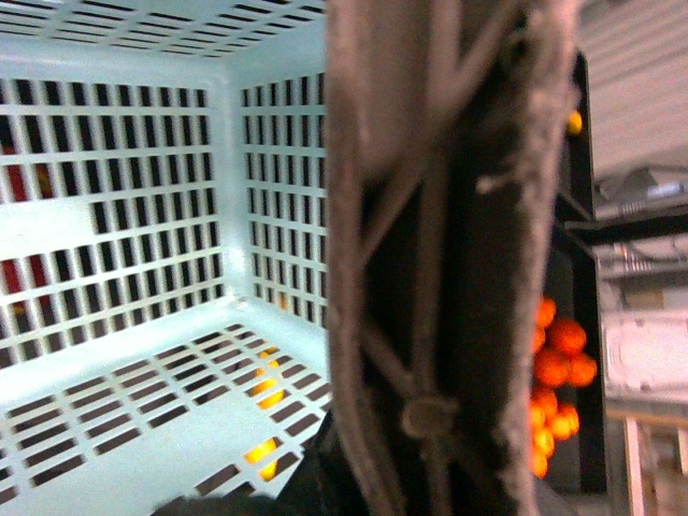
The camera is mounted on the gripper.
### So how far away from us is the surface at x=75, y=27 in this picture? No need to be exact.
21 cm

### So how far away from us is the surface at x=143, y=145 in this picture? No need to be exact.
29 cm

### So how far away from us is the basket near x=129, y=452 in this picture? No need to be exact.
24 cm

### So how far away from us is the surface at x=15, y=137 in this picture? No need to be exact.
24 cm

